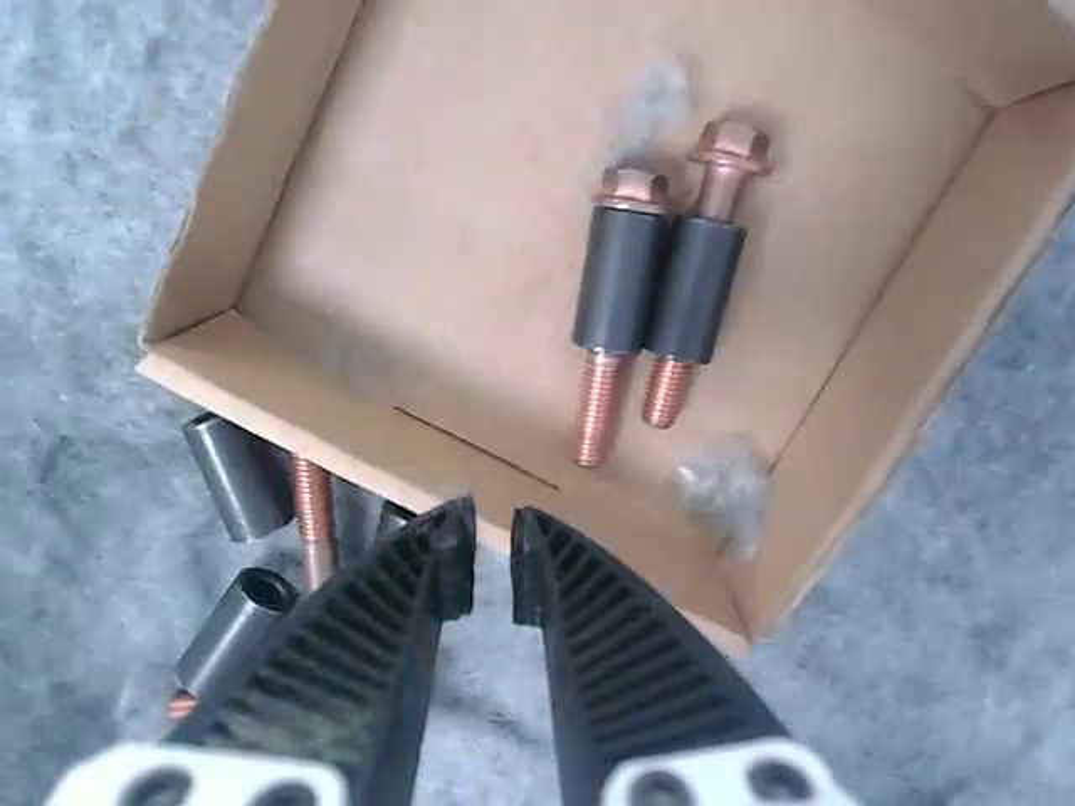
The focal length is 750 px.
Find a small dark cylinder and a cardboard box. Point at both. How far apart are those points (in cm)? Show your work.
Small dark cylinder: pixel (696, 284), depth ≈ 18.6 cm
Cardboard box: pixel (372, 277), depth ≈ 19.8 cm
Offset across the image ≈ 8.3 cm
Depth offset = 19.8 − 18.6 = 1.2 cm
Straight-line distance = √(offset across the image² + depth offset²) = √(8.3² + 1.2²) = 8.4 cm
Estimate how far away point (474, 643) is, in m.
0.217
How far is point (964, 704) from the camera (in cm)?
21.9
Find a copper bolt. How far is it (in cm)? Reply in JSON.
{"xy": [311, 479], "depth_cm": 19.1}
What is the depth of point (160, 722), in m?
0.223
